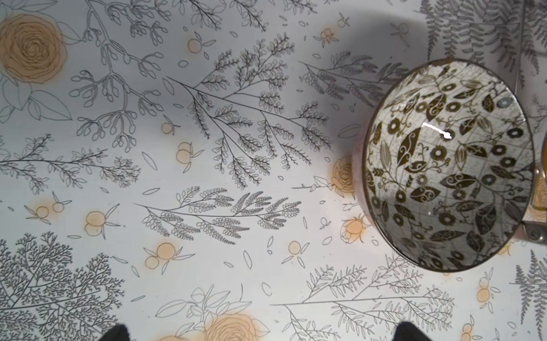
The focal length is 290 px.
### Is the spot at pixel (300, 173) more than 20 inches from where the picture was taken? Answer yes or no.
No.

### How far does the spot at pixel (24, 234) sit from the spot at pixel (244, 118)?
6.1 inches.

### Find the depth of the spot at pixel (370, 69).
8.9 inches.

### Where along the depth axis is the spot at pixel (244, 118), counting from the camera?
7.9 inches.

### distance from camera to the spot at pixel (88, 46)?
6.9 inches.

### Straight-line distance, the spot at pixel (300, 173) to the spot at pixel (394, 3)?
5.7 inches.

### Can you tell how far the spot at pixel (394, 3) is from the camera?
9.0 inches.

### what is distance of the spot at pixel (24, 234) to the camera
6.6 inches.

